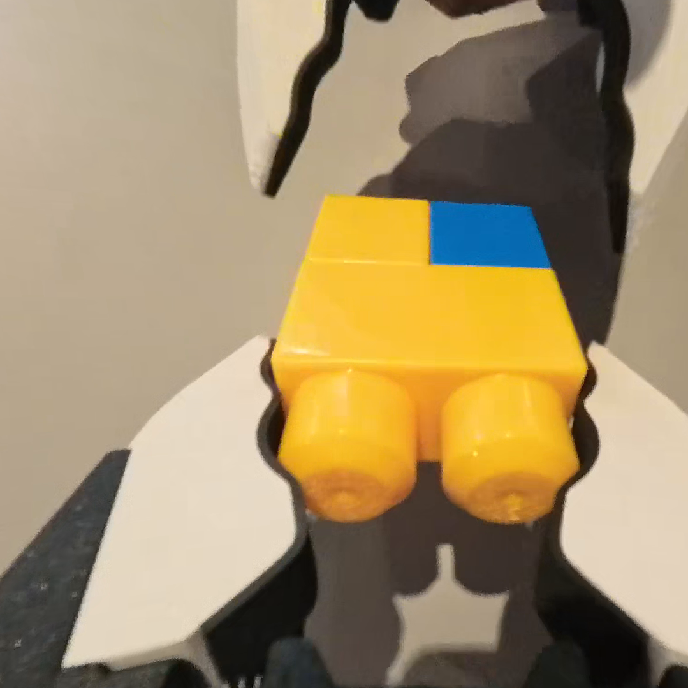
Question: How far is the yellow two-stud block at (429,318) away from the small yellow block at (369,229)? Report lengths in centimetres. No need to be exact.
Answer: Best guess: 4 centimetres.

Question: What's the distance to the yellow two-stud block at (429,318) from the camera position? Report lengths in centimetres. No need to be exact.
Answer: Maybe 11 centimetres.

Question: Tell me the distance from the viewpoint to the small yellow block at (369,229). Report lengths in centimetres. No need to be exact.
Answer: It's 14 centimetres away.

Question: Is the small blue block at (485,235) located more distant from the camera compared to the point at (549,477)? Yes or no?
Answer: Yes.

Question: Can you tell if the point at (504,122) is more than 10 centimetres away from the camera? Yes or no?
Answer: Yes.

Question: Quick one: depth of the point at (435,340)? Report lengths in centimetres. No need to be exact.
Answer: About 10 centimetres from the camera.

